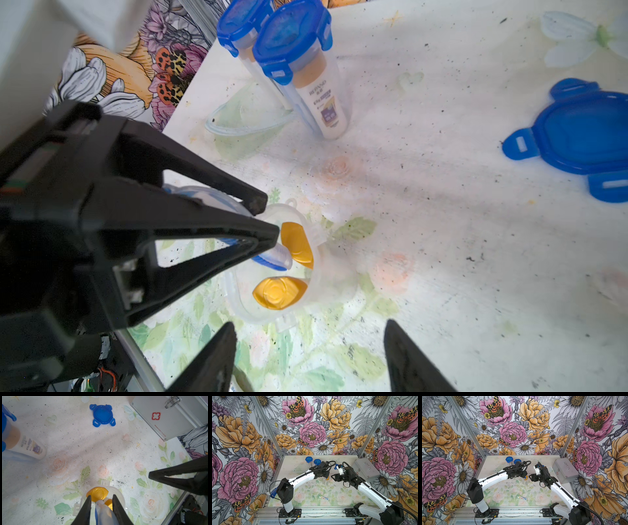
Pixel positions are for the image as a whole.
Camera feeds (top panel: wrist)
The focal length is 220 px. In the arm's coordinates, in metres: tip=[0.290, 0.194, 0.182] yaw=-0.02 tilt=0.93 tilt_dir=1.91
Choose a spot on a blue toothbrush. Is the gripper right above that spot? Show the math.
Blue toothbrush: at (271, 260)
Spot straight below the gripper: (377, 313)
Offset right in the picture ≈ -0.044 m
Offset up in the picture ≈ 0.035 m
Picture right, in the arm's axes = (cos(yaw), sin(yaw)) = (cos(-0.02), sin(-0.02)) = (1.000, -0.020)
Picture up, in the arm's axes = (-sin(yaw), cos(yaw)) = (0.020, 1.000)
Move = offset right * picture right + offset up * picture up = -0.044 * (1.000, -0.020) + 0.035 * (0.020, 1.000) = (-0.043, 0.036) m
Goal = tip + move = (0.290, 0.194) + (-0.043, 0.036) = (0.247, 0.230) m
Distance to move = sqrt((-0.043)^2 + 0.036^2) = 0.056 m
Lined up (within 0.02 m)? 0.056 >= 0.02, so no
